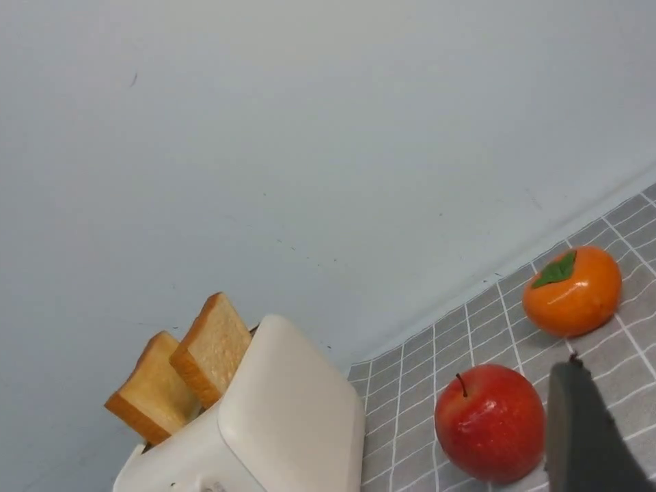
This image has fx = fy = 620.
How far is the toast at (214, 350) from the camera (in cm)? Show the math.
Actual span ≈ 5.3 cm
Edges: (187, 333), (238, 366)
Span in pixels = √((238 - 187)² + (366 - 333)²) = 61 px
Depth = focal length × actual span / span in pixels = 620 × 5.3 / 61 = 53.9 cm
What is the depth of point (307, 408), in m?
0.567
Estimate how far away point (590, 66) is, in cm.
73.3
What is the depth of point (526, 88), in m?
0.743
